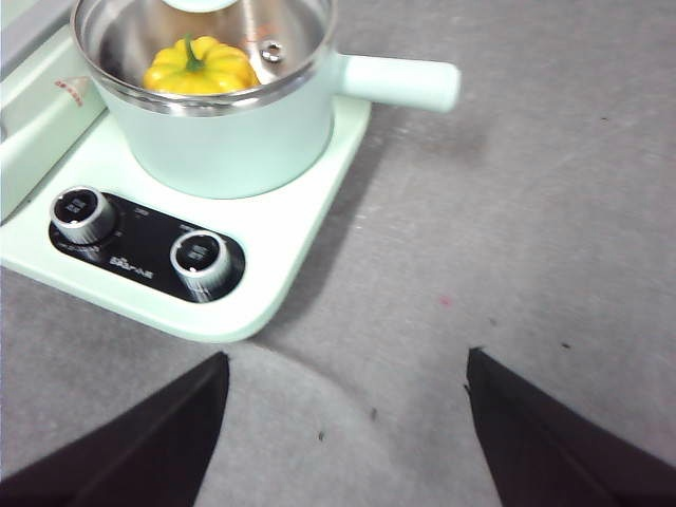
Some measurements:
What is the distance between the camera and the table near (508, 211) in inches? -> 15.9 inches
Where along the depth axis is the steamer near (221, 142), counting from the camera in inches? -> 11.1 inches
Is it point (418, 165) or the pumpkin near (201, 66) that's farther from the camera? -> point (418, 165)
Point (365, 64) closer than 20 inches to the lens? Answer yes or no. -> yes
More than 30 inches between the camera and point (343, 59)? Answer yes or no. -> no
